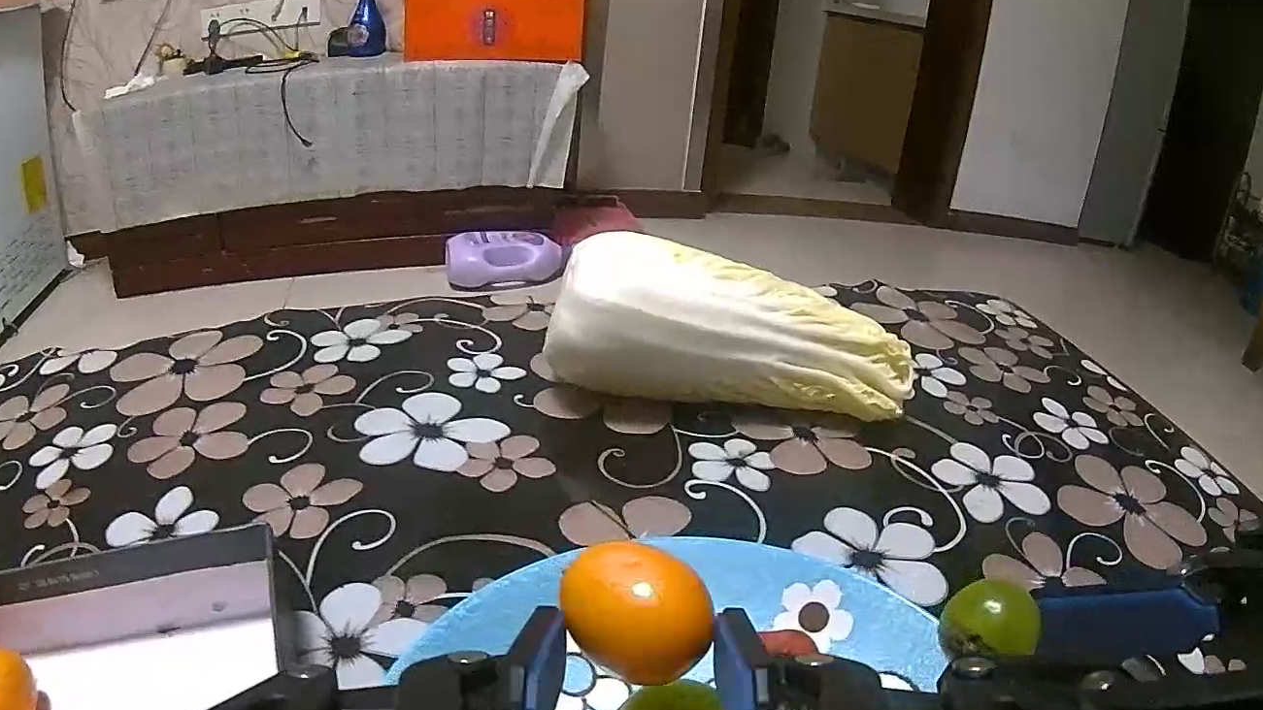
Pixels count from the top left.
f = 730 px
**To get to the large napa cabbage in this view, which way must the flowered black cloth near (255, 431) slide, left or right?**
Right

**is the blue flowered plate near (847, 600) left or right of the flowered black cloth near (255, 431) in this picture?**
Right

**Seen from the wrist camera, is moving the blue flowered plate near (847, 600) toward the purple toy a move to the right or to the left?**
Left

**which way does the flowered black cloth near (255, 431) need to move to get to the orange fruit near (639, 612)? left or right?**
Right

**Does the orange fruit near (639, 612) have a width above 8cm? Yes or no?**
No

